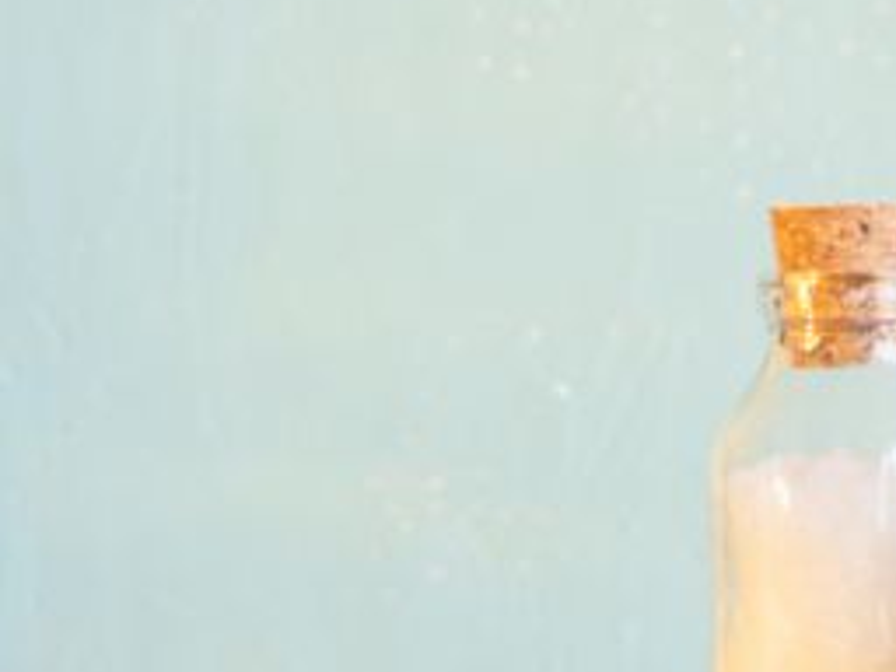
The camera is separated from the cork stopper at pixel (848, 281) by 0.968 m.
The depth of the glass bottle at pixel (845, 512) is 0.968 m.
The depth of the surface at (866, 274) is 0.967 m.
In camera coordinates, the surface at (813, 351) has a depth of 0.973 m.
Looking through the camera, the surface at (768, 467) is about 0.969 m away.
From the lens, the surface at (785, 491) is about 0.967 m away.
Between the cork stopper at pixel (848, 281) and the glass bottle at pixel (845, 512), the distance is 0.044 m.
